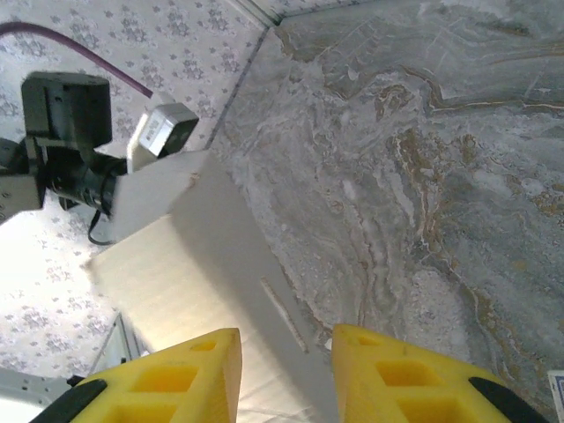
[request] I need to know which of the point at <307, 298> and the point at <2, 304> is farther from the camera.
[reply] the point at <2, 304>
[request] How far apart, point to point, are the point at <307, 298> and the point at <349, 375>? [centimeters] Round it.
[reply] 35cm
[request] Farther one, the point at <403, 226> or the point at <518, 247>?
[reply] the point at <403, 226>
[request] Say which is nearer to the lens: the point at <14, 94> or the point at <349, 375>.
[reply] the point at <349, 375>
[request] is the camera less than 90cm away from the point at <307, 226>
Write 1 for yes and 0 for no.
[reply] 1
